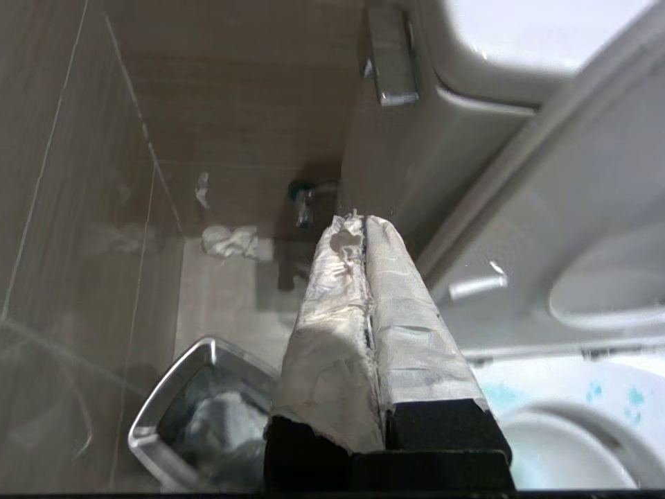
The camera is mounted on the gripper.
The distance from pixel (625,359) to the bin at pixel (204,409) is 22.7 inches.
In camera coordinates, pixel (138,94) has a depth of 23.8 inches.
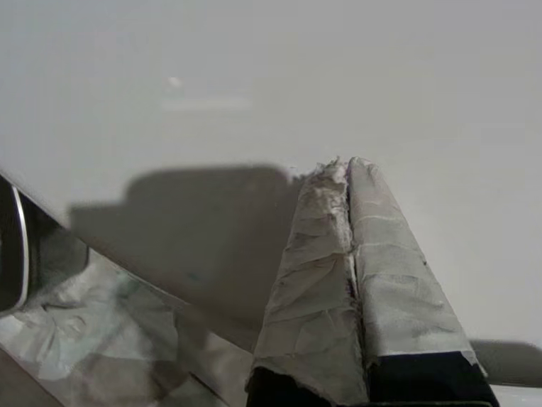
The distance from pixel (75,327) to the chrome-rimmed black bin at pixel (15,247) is 12.8 inches.
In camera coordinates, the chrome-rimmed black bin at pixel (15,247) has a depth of 19.6 inches.
